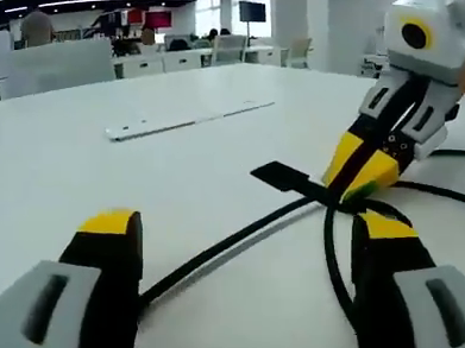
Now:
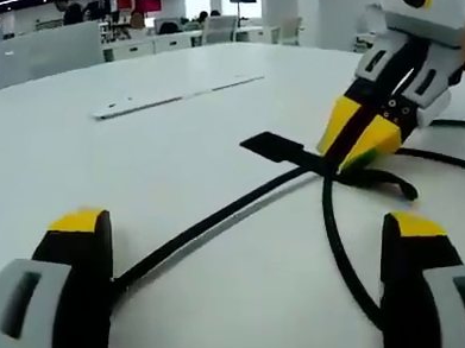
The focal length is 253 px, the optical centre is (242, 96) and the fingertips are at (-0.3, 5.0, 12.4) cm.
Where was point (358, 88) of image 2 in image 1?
[361, 124]
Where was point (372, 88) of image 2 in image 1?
[374, 124]
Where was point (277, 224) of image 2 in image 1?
[282, 249]
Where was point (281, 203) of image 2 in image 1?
[287, 231]
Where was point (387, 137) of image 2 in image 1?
[385, 170]
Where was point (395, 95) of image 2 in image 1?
[395, 131]
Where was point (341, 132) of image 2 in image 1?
[344, 165]
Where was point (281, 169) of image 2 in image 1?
[288, 198]
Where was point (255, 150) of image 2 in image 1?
[263, 179]
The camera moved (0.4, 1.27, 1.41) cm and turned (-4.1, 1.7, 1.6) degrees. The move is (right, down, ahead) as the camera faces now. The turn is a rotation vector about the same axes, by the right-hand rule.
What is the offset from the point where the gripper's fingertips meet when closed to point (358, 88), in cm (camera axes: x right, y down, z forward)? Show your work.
Match in image 1: (361, 124)
Lens distortion: too large to triangulate
Depth by eye ≈ 17.5 cm
Right of the camera ≈ 8.7 cm
Down from the camera ≈ -0.6 cm
Offset = (right, down, depth) - fingertips = (8.7, -0.6, 17.5) - (-0.3, 5.0, 12.4) = (9.0, -5.6, 5.1) cm
If I closed now, would that point be between the fingertips? no
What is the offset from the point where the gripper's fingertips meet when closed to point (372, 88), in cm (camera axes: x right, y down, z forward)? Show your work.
Match in image 1: (374, 124)
Lens distortion: too large to triangulate
Depth by eye ≈ 16.8 cm
Right of the camera ≈ 9.6 cm
Down from the camera ≈ -0.6 cm
Offset = (right, down, depth) - fingertips = (9.6, -0.6, 16.8) - (-0.3, 5.0, 12.4) = (9.9, -5.6, 4.4) cm
If I closed now, would that point be between the fingertips? no
